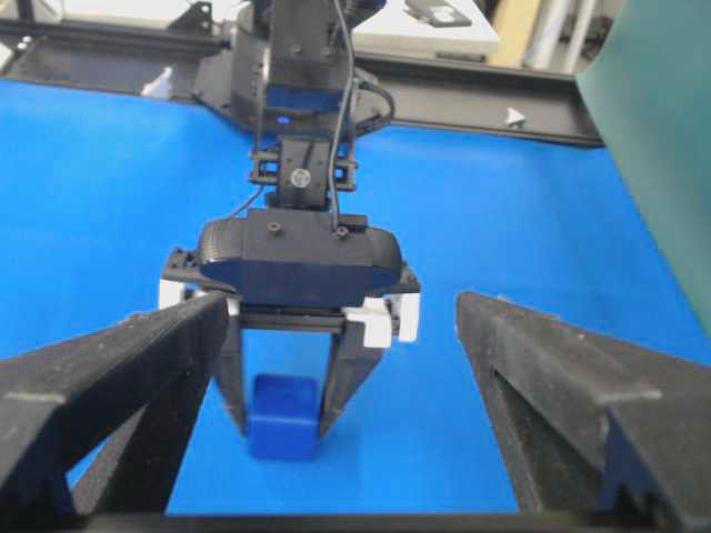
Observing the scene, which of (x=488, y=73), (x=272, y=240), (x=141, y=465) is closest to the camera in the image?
(x=141, y=465)

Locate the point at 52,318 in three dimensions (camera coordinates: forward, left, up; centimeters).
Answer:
(50.0, 20.6, -2.8)

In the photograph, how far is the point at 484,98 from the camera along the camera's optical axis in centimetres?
86.0

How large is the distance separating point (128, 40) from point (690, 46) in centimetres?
59.9

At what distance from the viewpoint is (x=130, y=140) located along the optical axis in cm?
68.3

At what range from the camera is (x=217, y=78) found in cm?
78.1

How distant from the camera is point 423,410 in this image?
1.645ft

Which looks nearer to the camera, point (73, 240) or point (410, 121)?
point (73, 240)

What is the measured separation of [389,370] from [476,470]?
0.313 feet

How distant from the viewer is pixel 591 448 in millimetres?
88

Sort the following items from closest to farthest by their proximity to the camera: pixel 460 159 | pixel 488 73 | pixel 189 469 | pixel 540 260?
pixel 189 469 → pixel 540 260 → pixel 460 159 → pixel 488 73

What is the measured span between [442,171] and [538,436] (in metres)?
0.619

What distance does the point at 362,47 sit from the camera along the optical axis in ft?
3.518

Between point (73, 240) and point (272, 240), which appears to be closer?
point (272, 240)

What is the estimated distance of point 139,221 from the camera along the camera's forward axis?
59.8 cm

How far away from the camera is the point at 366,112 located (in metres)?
0.764

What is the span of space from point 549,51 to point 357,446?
2.254 meters

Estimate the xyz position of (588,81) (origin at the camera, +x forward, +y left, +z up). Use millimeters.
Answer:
(903, -297, 245)

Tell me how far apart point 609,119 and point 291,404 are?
0.576 meters

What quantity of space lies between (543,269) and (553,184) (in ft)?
0.460

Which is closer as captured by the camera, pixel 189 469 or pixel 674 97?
pixel 189 469

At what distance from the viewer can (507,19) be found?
90.34 inches

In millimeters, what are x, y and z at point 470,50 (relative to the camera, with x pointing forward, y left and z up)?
(1119, -185, 352)
